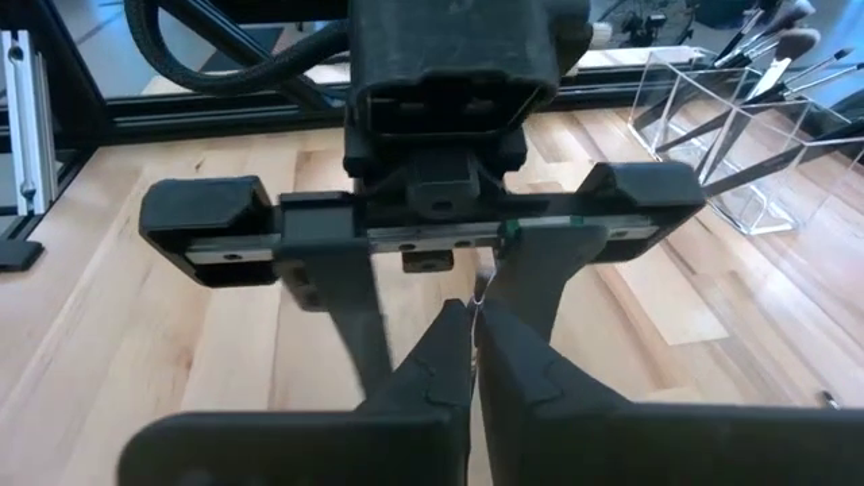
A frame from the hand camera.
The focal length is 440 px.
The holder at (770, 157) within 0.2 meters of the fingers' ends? no
